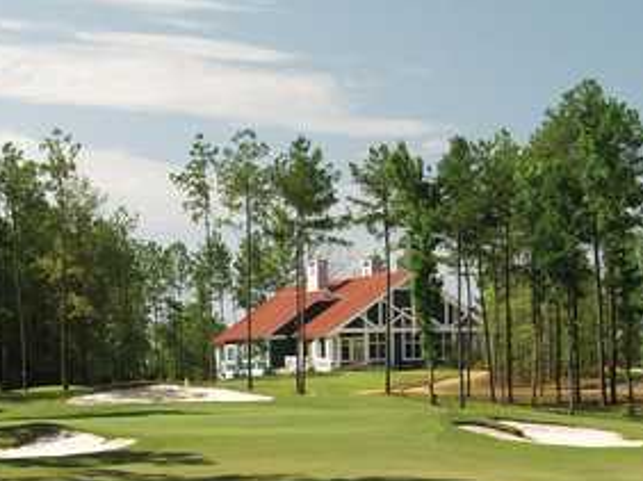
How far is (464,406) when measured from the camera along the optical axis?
70871 millimetres

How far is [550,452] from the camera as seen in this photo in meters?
44.9

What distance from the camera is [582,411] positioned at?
243ft

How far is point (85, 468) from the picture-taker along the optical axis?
40.8 metres

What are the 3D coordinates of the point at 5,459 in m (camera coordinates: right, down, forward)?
(-10.01, 6.92, 43.45)

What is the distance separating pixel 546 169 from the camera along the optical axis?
75.1m

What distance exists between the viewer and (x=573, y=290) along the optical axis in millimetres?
75529

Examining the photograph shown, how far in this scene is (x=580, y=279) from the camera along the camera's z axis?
75.6 metres

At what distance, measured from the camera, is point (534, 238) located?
3030 inches

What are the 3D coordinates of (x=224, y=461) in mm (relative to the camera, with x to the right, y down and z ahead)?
(-2907, 6631, 41354)

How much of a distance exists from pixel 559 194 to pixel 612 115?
490cm

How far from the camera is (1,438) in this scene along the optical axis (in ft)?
155

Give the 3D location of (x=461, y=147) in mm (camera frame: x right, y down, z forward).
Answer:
(7674, -5076, 77453)
